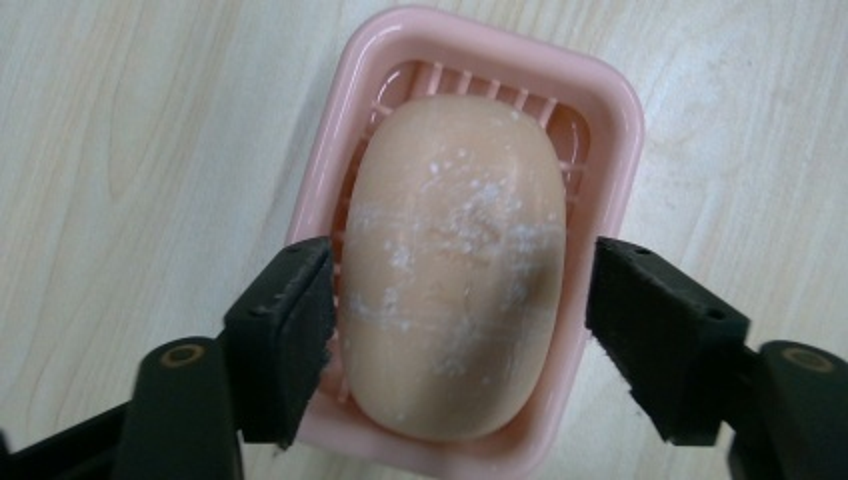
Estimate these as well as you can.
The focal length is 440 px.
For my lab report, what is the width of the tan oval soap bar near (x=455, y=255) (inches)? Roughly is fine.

2 in

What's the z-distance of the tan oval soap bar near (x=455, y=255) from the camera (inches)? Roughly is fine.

4 in

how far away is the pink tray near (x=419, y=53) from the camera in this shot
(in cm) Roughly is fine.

12 cm

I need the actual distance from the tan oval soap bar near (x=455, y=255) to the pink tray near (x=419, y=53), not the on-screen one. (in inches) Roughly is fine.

2 in

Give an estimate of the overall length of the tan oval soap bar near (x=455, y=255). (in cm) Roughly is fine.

9 cm

